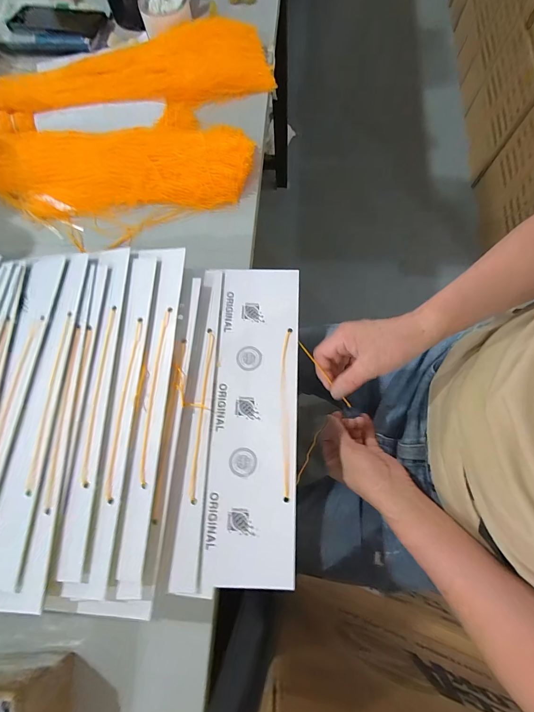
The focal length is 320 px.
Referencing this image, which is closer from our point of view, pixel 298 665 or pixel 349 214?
pixel 298 665

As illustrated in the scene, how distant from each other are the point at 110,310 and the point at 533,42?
1.511m

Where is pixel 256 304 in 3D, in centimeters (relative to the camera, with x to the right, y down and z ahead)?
(-1.1, -6.0, 37.5)

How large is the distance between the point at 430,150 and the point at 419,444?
63.22 inches

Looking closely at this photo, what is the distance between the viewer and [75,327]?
13.63 inches

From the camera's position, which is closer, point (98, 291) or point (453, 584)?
point (453, 584)

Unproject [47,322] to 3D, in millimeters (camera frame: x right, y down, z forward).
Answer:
(-239, -36, 356)

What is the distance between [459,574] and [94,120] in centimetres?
77.0

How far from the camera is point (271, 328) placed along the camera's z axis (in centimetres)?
36.7

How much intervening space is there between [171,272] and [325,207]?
1.242 m

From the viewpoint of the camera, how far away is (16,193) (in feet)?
1.615

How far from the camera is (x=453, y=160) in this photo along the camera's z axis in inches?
57.57

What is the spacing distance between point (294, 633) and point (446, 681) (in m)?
0.251

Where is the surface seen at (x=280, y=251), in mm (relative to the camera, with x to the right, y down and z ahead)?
(58, -437, 1341)

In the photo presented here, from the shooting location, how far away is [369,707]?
1.150 feet

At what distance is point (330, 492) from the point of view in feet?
1.660

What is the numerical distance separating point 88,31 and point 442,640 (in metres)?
1.333

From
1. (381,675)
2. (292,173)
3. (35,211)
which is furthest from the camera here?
(292,173)

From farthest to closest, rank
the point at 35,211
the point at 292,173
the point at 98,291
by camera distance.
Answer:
the point at 292,173 → the point at 35,211 → the point at 98,291

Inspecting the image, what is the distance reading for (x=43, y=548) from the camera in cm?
28.0

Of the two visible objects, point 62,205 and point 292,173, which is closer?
point 62,205

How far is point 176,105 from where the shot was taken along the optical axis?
1.730 feet

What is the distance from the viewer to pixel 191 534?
30.6cm
